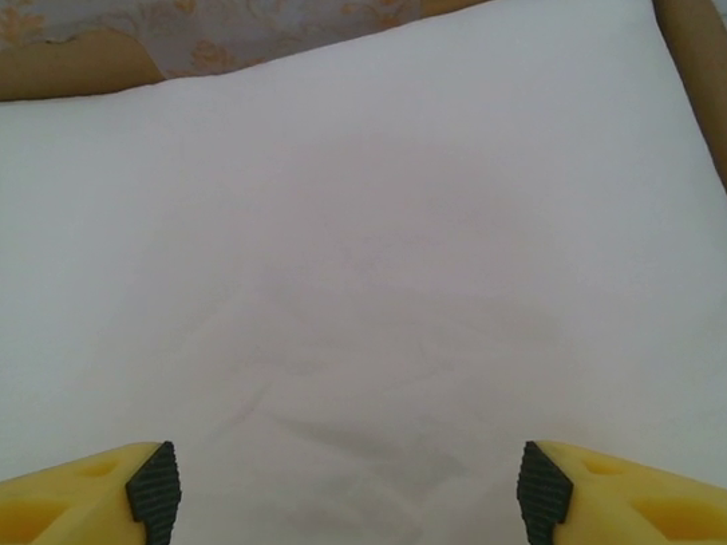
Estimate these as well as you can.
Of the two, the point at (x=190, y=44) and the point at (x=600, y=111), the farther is the point at (x=190, y=44).
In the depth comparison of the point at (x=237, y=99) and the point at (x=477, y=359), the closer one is the point at (x=477, y=359).
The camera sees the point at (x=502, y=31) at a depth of 5.5 inches.
